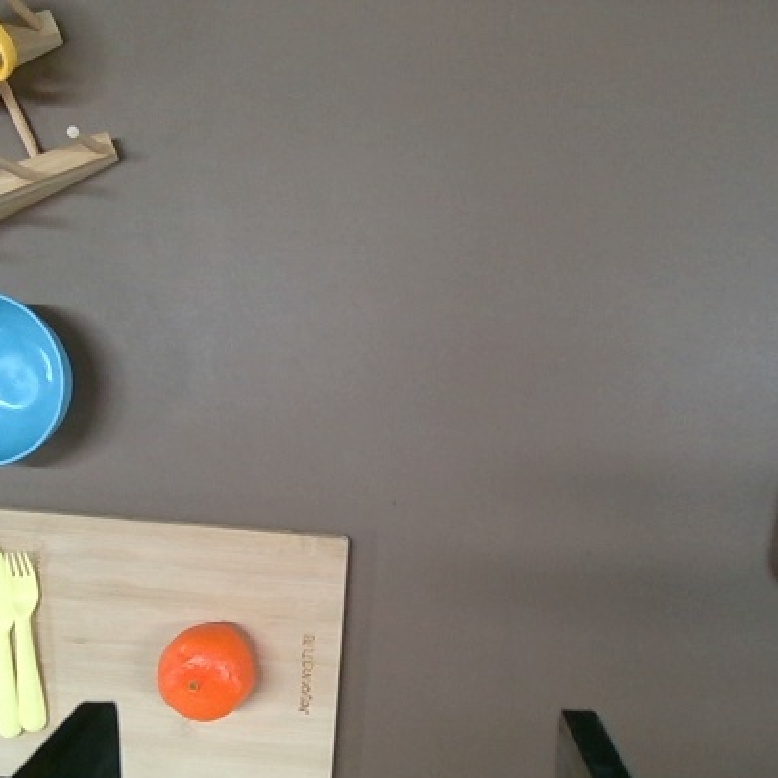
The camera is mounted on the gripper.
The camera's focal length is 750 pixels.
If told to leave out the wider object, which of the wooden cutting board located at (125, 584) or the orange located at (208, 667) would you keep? the orange
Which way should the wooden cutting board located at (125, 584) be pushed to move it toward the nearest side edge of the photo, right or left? left
